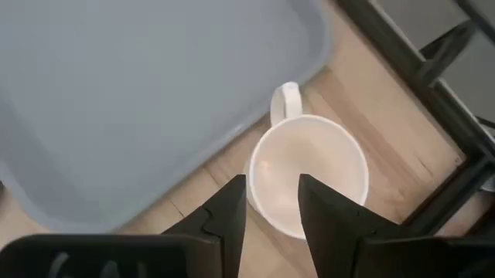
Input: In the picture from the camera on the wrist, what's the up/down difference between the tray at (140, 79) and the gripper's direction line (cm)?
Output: up by 2
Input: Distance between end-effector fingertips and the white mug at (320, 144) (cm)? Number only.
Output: 11
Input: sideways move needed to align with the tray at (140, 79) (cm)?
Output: left by 13
